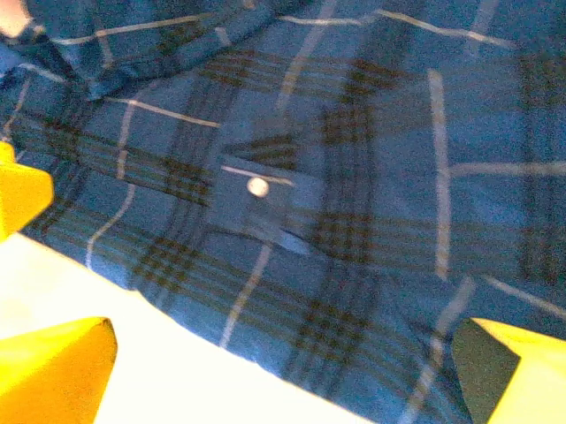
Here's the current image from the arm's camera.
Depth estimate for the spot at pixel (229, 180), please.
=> 10.3 in
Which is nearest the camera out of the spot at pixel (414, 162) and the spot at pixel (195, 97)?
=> the spot at pixel (414, 162)
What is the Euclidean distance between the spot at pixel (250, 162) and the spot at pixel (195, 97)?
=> 3.3 in
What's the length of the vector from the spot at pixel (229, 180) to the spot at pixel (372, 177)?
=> 4.1 in
